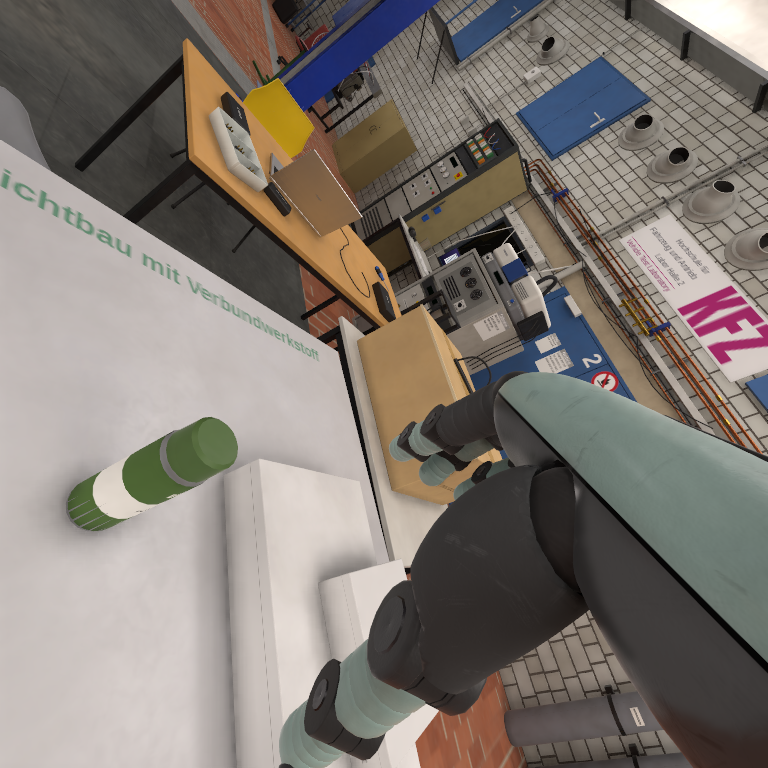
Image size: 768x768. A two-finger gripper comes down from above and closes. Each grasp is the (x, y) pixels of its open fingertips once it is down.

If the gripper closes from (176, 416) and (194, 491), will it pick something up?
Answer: Yes

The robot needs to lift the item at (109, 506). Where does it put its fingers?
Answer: [[176, 420], [213, 486]]

